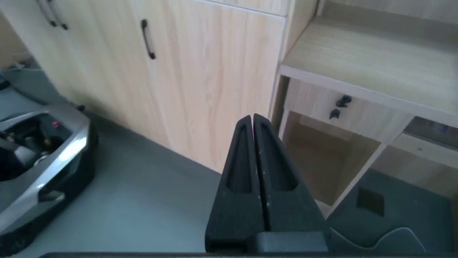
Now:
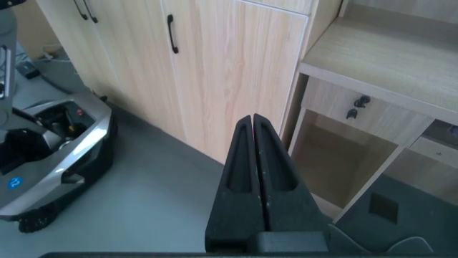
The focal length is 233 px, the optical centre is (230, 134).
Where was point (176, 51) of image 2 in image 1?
[153, 57]
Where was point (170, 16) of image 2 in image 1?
[144, 21]
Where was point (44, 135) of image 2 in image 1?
[16, 151]
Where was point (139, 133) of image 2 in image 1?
[121, 142]
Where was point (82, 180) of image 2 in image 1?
[62, 197]
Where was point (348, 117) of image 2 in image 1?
[331, 117]
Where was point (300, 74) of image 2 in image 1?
[281, 76]
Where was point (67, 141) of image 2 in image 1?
[43, 156]
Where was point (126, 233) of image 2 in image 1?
[112, 248]
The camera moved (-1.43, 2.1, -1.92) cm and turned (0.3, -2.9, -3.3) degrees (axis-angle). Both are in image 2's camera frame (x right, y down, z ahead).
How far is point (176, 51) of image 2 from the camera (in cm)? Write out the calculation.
In image 1: (153, 57)
Lens distortion: small
With the camera's turn undone = (153, 57) rotated by (-0.3, 2.9, 3.3) degrees = (170, 56)
Disparity in x = 170 − 176 = -6 px, too small to triangulate
Depth by eye ≈ 76.1 cm
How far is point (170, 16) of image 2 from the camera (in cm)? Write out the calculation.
In image 1: (144, 21)
Lens distortion: small
With the camera's turn undone = (144, 21) rotated by (-0.3, 2.9, 3.3) degrees = (164, 20)
Disparity in x = 164 − 170 = -6 px, too small to triangulate
Depth by eye ≈ 68.3 cm
